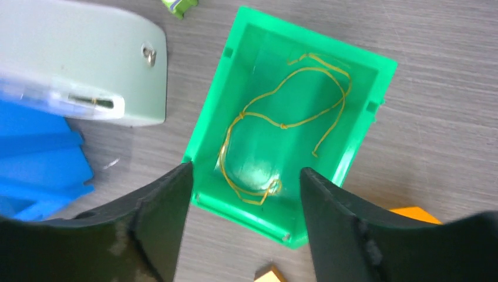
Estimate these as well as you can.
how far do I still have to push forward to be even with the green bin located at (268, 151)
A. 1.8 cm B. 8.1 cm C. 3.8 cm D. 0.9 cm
B
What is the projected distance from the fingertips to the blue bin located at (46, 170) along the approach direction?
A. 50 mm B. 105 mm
A
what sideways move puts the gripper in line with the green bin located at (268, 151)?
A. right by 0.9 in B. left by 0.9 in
A
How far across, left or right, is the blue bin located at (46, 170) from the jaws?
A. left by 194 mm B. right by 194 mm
A
